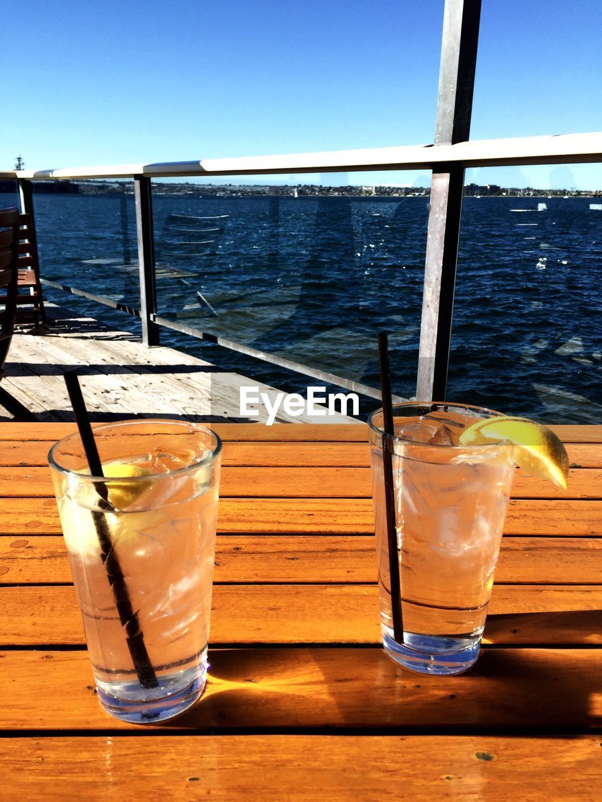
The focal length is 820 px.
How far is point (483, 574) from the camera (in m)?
0.456
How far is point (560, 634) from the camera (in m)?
0.501
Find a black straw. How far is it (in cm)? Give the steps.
Pixel: (108, 546)
Endpoints: (70, 373), (145, 686)
Apparent size = sqrt((145 - 70)^2 + (686 - 373)^2) = 322 px
Actual size ≈ 16.2 cm
Distance = focal length * actual size / apparent size = 820 * 16.2 / 322 = 41.3 cm
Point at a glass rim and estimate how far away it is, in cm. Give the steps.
Pixel: (146, 475)
Endpoints: (48, 460), (221, 442)
Apparent size = sqrt((221 - 48)^2 + (460 - 442)^2) = 174 px
Actual size ≈ 9.0 cm
Distance = focal length * actual size / apparent size = 820 * 9.0 / 174 = 42.4 cm
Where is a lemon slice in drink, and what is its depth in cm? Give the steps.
Pixel: (525, 444)
Endpoints: (473, 423), (567, 465)
Apparent size = sqrt((567 - 473)^2 + (465 - 423)^2) = 103 px
Actual size ≈ 5.8 cm
Distance = focal length * actual size / apparent size = 820 * 5.8 / 103 = 46.2 cm
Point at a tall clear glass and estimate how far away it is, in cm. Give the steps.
Pixel: (143, 559)
Endpoints: (135, 421), (150, 720)
Apparent size = sqrt((150 - 135)^2 + (720 - 421)^2) = 299 px
Actual size ≈ 15.3 cm
Distance = focal length * actual size / apparent size = 820 * 15.3 / 299 = 42.0 cm
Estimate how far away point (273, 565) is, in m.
0.576
